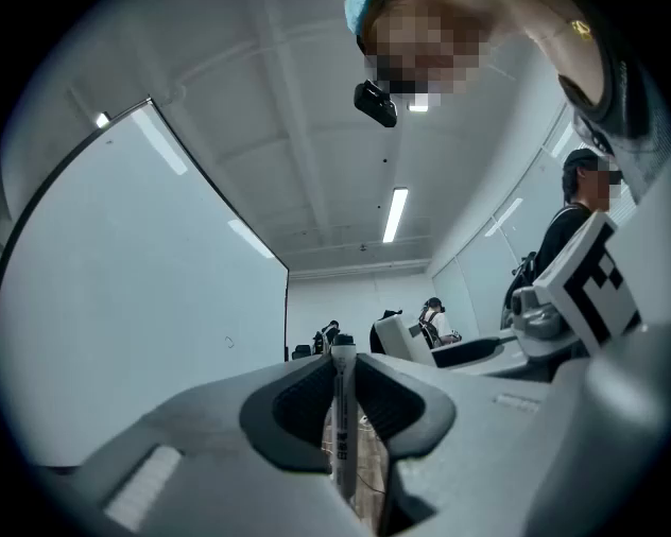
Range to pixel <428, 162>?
217 centimeters
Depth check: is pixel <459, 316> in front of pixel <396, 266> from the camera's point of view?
yes
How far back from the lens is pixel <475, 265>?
261 centimeters
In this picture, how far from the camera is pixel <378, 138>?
194 centimeters
